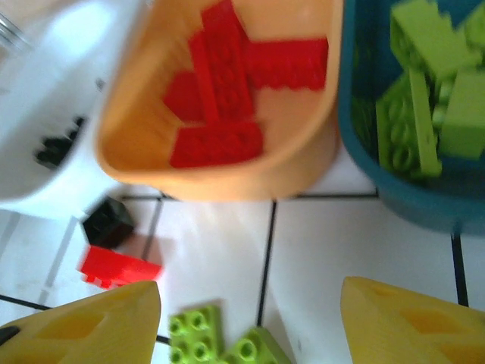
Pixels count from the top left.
1. The spot at pixel x=417, y=105 is how far from the green bricks at x=219, y=344? Roughly is fine. Answer in a sentence.
The distance of the green bricks at x=219, y=344 from the spot at pixel x=417, y=105 is about 7 inches.
2. quick q: the green bricks at x=219, y=344 farther from cam than the black cube at x=107, y=219? (Y/N)
N.
3. The red brick at x=119, y=266 further away than the spot at pixel x=410, y=133? (Y/N)
Y.
4. distance camera the spot at pixel x=417, y=105
Roughly is fine. Answer in a sentence.
From where the picture was taken, the spot at pixel x=417, y=105 is about 6 inches away.
